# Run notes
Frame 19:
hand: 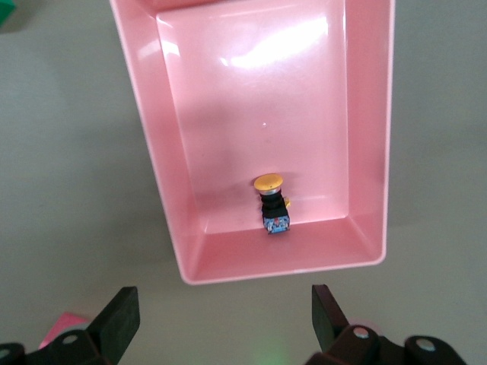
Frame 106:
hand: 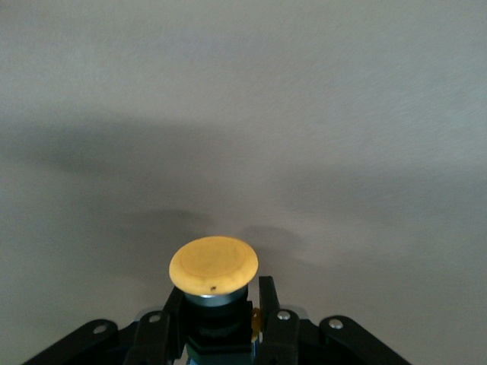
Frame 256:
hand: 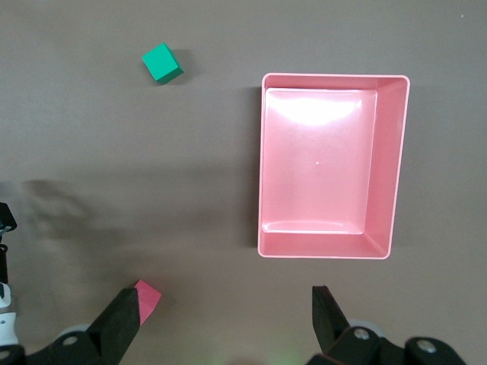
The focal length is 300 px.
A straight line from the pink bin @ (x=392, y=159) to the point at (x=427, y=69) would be 20 cm long.
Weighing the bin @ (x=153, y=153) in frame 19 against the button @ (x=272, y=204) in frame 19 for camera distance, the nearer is the bin.
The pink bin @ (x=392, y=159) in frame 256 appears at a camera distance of 52 cm.
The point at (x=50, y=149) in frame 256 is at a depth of 61 cm.
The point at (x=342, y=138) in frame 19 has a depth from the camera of 39 cm.
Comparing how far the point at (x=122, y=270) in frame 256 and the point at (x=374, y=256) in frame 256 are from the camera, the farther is the point at (x=122, y=270) in frame 256.
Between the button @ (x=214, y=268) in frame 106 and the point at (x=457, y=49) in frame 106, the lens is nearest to the button @ (x=214, y=268) in frame 106.
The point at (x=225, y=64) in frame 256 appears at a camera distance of 57 cm.
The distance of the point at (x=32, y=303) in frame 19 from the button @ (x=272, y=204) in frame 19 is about 45 cm.
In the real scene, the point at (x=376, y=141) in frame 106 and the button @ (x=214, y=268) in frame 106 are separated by 12 cm, point to point.
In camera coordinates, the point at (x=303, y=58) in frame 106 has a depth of 17 cm.
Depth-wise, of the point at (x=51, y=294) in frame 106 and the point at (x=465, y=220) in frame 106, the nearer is the point at (x=465, y=220) in frame 106.
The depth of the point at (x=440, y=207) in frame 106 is 18 cm.
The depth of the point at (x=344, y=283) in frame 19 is 48 cm.
